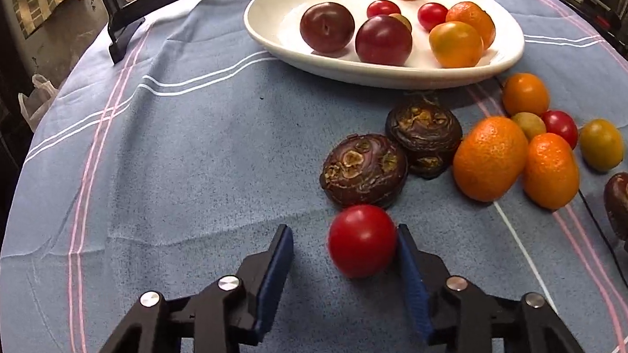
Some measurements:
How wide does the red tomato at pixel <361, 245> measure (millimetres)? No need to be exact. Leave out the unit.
27
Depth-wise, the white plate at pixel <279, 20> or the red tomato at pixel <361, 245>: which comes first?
red tomato
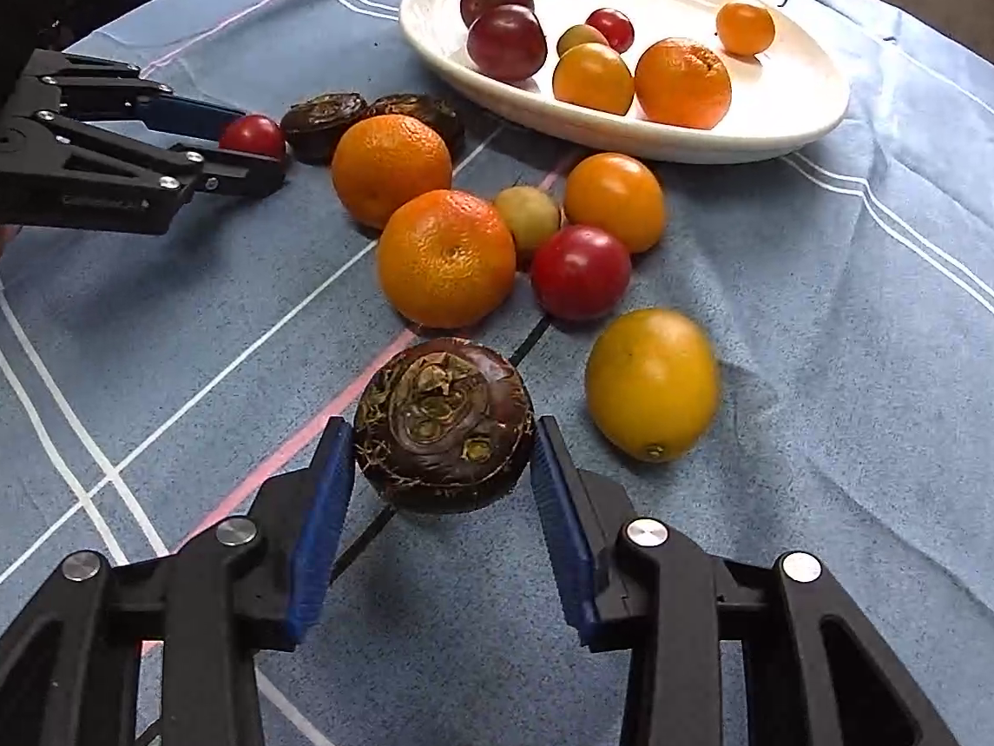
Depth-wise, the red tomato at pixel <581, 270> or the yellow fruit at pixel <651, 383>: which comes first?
yellow fruit
